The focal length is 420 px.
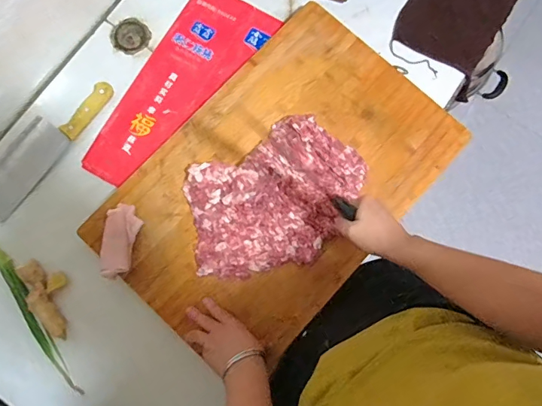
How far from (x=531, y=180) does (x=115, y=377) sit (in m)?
1.463

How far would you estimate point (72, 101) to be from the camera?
0.736 meters

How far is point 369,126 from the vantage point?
0.715 m

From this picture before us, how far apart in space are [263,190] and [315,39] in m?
0.291

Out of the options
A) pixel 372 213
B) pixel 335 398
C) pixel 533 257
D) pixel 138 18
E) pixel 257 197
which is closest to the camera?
pixel 335 398

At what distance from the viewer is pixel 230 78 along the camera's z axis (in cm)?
71.8

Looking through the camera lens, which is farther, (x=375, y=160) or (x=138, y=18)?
(x=138, y=18)

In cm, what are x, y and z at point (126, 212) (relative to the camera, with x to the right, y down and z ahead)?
(-22.6, 1.5, 66.5)

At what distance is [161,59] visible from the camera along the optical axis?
0.755 metres

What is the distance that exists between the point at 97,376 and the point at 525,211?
1.436 metres

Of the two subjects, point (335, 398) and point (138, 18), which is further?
point (138, 18)

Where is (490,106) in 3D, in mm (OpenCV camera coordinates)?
(774, -342, 1481)

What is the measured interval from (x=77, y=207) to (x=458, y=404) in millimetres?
625

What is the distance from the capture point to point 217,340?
0.594 m

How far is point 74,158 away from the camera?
2.350 feet

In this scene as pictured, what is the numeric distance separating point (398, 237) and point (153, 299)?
0.386 metres

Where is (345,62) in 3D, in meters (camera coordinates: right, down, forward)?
(0.129, -0.243, 0.728)

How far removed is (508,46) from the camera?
63.30 inches

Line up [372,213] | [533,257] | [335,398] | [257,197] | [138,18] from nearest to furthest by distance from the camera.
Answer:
1. [335,398]
2. [372,213]
3. [257,197]
4. [138,18]
5. [533,257]

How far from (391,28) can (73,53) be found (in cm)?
58.6

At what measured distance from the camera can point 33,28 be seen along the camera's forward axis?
71.7cm

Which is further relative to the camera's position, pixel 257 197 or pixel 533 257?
pixel 533 257

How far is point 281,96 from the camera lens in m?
0.722
